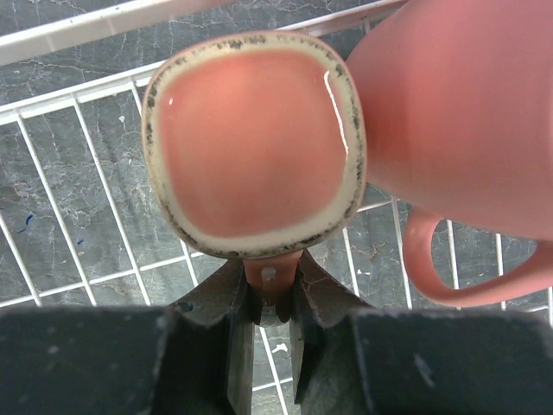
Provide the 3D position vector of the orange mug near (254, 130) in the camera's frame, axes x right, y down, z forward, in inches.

(-0.2, -0.6, 2.6)

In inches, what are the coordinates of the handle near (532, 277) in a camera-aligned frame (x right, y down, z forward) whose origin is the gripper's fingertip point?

(2.7, 0.0, -2.5)

